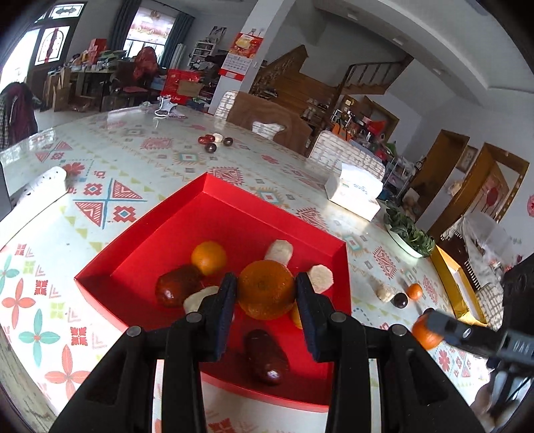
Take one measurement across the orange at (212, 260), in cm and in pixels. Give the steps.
Real span ≈ 3.1 cm
Edge pixels: (197, 245), (221, 269)
Span in pixels = sqrt((221 - 197)^2 + (269 - 245)^2) = 34 px
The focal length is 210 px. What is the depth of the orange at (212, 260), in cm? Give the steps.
Depth = focal length * real span / span in pixels = 210 * 3.1 / 34 = 19.1 cm
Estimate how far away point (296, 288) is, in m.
0.111
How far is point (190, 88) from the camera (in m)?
2.049
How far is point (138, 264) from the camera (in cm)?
16.7
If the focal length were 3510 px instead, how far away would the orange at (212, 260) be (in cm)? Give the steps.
Depth = focal length * real span / span in pixels = 3510 * 3.1 / 34 = 320.0 cm
